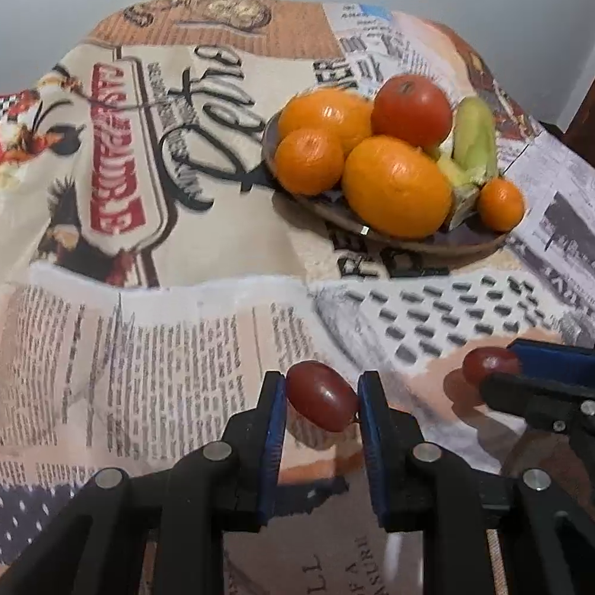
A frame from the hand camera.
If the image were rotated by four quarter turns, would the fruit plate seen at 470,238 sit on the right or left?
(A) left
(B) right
(B)
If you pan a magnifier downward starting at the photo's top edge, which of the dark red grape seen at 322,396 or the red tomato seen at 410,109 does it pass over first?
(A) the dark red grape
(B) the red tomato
(B)
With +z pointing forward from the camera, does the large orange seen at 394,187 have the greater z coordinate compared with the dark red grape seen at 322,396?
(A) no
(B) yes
(B)
